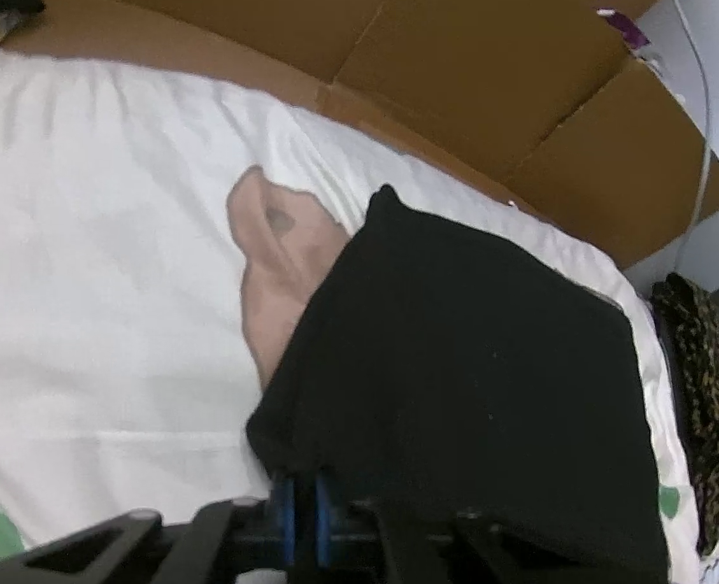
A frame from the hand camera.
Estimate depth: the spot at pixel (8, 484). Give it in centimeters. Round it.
12
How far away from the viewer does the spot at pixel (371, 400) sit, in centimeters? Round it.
19
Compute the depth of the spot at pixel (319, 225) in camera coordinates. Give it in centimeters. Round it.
28
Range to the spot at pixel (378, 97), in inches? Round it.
17
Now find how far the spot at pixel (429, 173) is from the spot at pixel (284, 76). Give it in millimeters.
160
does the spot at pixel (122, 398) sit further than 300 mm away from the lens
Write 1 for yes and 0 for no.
0
